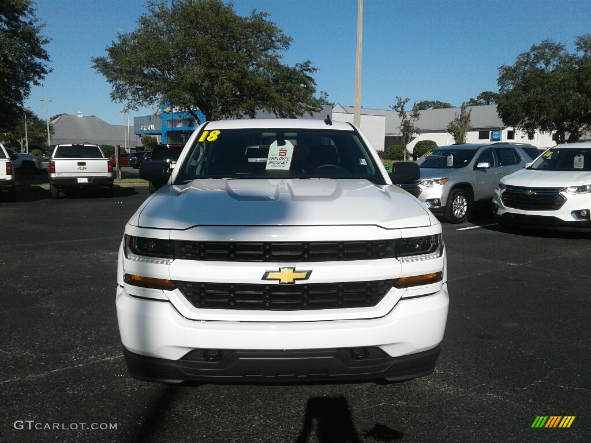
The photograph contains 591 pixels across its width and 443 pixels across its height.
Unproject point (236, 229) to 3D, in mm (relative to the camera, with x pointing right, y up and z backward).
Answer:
(-303, -40, -2689)

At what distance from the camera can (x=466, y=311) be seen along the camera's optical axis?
5.14 meters

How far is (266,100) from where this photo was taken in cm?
2428

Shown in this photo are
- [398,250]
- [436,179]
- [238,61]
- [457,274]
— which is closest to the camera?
[398,250]

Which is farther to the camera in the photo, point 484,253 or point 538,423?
point 484,253

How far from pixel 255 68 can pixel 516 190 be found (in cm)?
1673

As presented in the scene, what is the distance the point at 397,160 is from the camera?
43906 mm

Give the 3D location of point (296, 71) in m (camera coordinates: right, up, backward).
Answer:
(0.04, 7.16, -25.08)

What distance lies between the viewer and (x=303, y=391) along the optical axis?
3412 millimetres

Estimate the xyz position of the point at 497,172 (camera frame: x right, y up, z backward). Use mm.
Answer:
(4701, 1147, -12195)

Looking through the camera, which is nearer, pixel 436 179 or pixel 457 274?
pixel 457 274

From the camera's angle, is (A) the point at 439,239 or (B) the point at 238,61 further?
(B) the point at 238,61

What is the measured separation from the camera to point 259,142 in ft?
14.6

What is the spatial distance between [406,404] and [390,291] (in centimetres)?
92

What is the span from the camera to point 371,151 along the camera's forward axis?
4.44 meters

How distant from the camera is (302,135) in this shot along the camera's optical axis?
454 centimetres

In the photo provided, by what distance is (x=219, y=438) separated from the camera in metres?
2.86

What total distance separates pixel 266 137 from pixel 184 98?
18852mm

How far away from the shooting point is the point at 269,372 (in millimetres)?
2623

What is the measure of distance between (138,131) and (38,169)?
40902 mm

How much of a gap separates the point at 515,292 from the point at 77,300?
15.5 feet

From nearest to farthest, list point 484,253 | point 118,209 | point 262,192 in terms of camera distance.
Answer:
point 262,192 → point 484,253 → point 118,209

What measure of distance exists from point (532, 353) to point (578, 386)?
0.58m
